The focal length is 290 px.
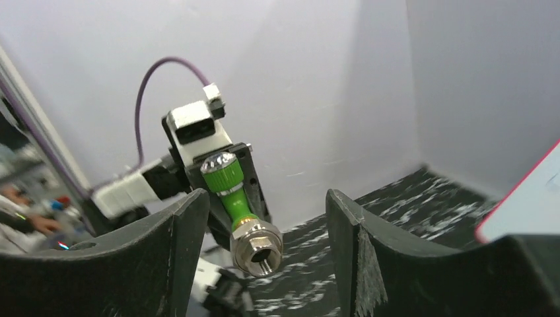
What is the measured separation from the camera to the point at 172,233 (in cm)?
9.9

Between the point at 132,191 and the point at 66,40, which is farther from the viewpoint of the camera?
the point at 66,40

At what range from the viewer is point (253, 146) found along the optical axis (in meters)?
0.843

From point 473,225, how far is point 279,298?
518 mm

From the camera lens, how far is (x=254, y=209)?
0.990 feet

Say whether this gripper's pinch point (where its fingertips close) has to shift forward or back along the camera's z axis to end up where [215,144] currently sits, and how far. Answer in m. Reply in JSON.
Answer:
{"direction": "forward", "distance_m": 0.171}

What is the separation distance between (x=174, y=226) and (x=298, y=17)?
0.782 metres

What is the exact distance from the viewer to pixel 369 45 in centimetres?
84.9

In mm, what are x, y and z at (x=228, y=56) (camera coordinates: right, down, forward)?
(-136, -273, 741)

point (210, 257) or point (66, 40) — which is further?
point (210, 257)

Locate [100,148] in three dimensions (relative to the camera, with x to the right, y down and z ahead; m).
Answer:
(-0.456, -0.032, 0.720)

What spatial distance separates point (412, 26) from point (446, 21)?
118mm

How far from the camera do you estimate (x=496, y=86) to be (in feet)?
2.278

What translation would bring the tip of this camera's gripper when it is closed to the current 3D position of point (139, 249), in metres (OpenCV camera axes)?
(-0.030, 0.006, -0.073)

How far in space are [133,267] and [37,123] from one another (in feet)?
2.486

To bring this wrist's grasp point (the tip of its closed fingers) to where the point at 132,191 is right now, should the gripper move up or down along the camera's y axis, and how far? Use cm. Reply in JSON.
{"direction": "down", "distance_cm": 3.4}

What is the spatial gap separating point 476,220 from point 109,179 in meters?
0.959

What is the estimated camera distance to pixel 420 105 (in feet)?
3.122

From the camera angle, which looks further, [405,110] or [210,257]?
[405,110]

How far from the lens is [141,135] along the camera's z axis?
0.739 metres

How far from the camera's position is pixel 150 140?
750mm

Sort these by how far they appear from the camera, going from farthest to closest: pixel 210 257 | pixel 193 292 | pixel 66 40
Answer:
pixel 210 257, pixel 66 40, pixel 193 292

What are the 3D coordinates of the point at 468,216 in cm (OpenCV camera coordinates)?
(49.6, 14.5, 74.9)

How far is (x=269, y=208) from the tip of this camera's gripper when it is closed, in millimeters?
790

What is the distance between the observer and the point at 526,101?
64.5cm

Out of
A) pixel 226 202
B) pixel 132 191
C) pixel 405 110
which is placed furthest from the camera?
pixel 405 110

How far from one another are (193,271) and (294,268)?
0.674 meters
